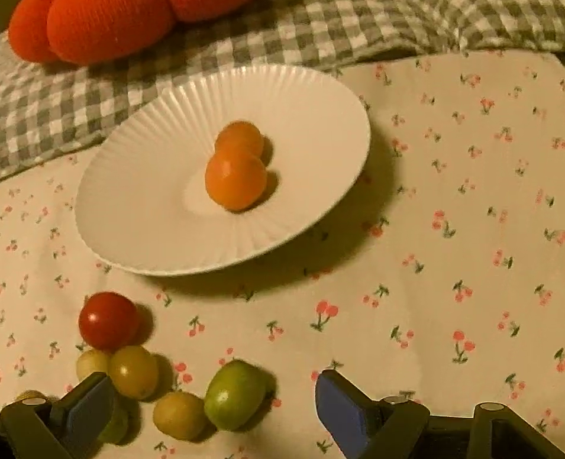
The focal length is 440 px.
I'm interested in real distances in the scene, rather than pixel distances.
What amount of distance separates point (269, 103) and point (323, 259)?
14.5 centimetres

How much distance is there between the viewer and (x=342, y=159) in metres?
0.272

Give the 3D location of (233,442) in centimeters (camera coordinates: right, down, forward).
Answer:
(-2.2, 10.5, 20.0)

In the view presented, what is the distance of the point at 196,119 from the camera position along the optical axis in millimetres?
358

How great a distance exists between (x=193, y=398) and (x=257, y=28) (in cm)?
34.0

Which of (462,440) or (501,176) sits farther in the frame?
(501,176)

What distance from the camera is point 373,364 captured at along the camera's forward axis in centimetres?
21.3

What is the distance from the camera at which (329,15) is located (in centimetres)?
39.2

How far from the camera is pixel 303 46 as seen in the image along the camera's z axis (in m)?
0.379

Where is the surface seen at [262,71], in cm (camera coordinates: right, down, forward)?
(-1.3, -13.1, 34.9)

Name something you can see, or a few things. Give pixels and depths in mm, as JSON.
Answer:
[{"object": "cherry-print tablecloth", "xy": [481, 279], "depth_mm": 229}, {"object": "small yellowish-brown fruit", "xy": [181, 415], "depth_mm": 197}, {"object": "white ribbed plate", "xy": [156, 196], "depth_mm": 321}, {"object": "red tomato", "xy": [109, 320], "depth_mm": 242}, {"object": "green oval fruit", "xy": [234, 396], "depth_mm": 198}, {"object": "olive round fruit", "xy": [134, 372], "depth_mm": 219}]

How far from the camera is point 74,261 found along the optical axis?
312 mm

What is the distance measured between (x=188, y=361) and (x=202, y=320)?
0.026 metres

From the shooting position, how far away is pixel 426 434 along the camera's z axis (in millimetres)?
81

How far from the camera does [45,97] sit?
41.4cm

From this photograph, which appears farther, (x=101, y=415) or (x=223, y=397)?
(x=223, y=397)

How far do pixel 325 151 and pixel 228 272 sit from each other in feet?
0.339

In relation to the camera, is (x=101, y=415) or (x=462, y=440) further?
(x=101, y=415)
